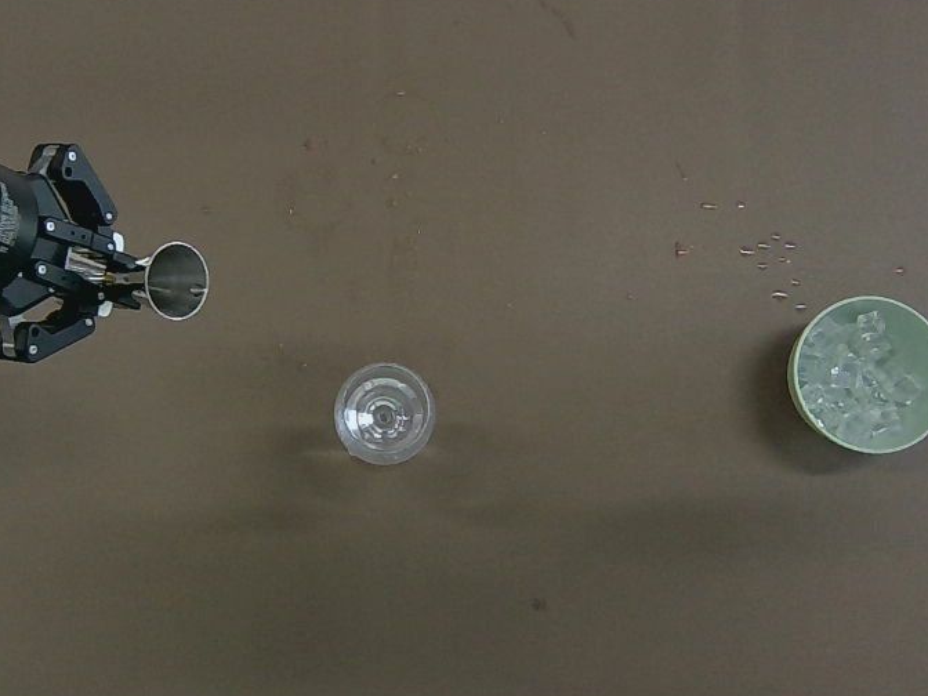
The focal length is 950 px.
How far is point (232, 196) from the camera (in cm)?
87.7
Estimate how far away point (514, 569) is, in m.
0.840
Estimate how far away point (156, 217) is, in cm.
87.6
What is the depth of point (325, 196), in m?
0.878
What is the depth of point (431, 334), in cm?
85.7
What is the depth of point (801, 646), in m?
0.831
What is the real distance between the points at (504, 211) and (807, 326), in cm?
28.7
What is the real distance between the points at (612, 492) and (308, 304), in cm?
32.1
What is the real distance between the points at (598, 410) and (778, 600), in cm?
22.8
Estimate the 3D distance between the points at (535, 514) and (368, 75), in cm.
43.4
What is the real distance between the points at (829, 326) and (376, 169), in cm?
42.7
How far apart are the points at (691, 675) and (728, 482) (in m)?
0.172
